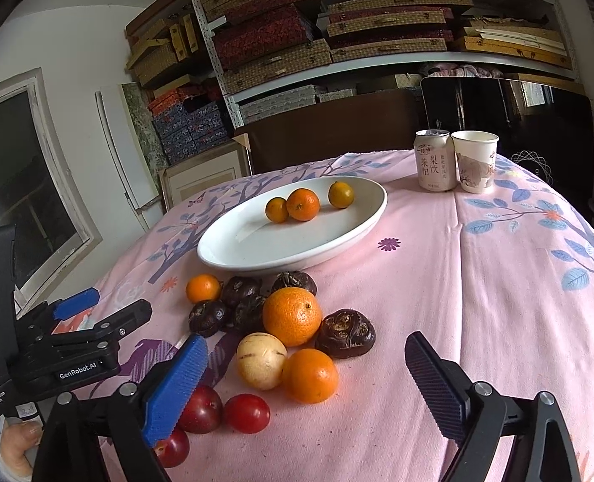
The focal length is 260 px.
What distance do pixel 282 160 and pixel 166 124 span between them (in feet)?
2.816

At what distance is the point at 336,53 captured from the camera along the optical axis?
3.043ft

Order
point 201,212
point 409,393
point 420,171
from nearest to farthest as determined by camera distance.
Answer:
point 409,393, point 420,171, point 201,212

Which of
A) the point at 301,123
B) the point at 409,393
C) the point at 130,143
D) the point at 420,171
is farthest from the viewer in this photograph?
the point at 130,143

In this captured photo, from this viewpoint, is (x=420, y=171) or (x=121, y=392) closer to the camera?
(x=121, y=392)

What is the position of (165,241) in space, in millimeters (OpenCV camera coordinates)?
(-278, -4, 496)

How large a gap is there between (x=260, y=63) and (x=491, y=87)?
103.3 cm

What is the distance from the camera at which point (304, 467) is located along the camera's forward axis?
109mm

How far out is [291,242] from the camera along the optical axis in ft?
1.065

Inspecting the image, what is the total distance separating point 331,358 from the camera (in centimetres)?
17.7

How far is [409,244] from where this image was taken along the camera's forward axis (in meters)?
0.262

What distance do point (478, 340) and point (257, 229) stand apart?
32.6cm

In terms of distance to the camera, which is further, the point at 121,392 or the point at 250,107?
the point at 250,107

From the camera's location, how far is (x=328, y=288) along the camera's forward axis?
24.4 centimetres

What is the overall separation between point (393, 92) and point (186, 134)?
1182 millimetres

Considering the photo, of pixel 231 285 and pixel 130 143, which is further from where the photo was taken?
pixel 130 143

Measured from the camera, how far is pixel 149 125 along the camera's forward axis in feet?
4.520

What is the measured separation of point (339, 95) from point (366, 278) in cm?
111.5

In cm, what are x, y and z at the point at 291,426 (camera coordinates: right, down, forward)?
(-0.5, 12.0, 13.7)

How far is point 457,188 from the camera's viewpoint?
34.2cm

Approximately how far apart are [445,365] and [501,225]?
9.74 inches

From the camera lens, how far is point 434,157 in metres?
0.322

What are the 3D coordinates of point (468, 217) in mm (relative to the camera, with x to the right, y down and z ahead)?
(207, -33, 265)
